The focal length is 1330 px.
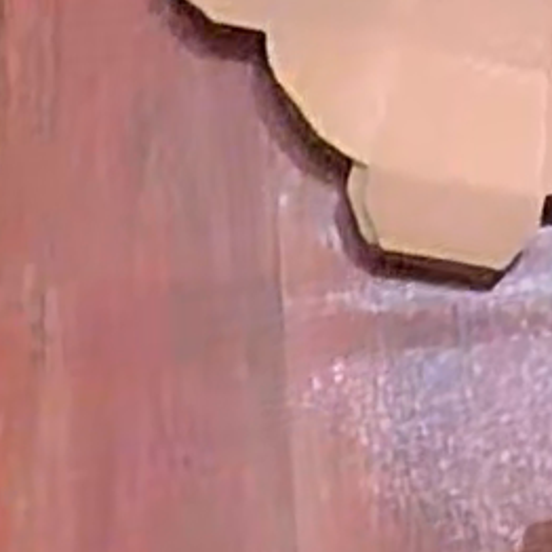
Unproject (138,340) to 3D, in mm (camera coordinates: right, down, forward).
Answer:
(-77, 36, 743)

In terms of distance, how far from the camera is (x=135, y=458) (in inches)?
28.10

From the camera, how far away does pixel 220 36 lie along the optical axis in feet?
2.501

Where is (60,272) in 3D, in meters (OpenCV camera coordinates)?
(-0.123, -0.002, 0.757)

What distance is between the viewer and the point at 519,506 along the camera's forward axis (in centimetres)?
69.9

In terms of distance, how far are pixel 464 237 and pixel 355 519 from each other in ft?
0.532

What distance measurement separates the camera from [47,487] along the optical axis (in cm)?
70.1

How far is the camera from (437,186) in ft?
2.400

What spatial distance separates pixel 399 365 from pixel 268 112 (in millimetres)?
158

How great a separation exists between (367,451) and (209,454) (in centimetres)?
8.5

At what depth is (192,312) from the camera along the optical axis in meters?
0.752

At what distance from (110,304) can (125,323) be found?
15 millimetres

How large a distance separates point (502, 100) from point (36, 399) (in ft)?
1.010

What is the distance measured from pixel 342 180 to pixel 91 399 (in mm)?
182

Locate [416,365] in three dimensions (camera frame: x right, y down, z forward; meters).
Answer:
(0.075, 0.048, 0.714)

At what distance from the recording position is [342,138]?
73.9 cm

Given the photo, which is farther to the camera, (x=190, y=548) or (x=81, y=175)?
(x=81, y=175)

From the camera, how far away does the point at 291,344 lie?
0.729m

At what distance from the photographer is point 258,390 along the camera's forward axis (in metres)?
0.734
